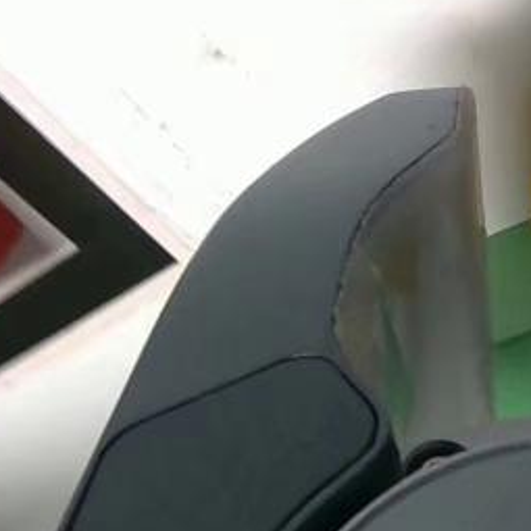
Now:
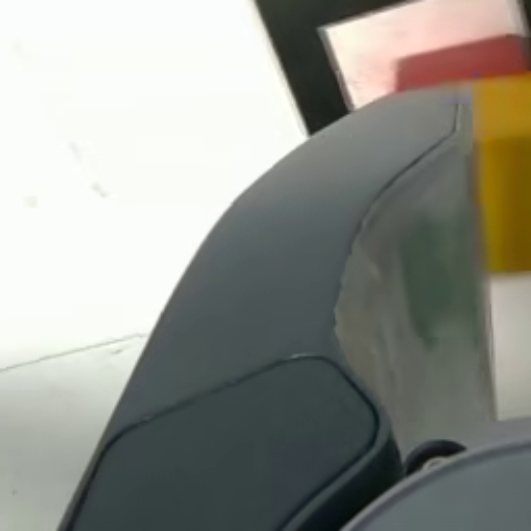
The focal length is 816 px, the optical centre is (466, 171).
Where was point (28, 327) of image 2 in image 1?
out of view
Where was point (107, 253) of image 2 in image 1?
out of view
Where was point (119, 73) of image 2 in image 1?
out of view
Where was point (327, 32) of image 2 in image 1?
out of view
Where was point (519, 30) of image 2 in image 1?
out of view
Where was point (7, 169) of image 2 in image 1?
out of view
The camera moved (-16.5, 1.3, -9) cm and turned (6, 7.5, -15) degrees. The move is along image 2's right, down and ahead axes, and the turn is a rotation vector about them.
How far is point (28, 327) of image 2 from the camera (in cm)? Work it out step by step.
Match in image 1: out of view, so can't triangulate
Estimated depth ≈ 30.6 cm
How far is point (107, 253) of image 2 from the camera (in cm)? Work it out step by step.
Match in image 1: out of view, so can't triangulate
Estimated depth ≈ 29.3 cm
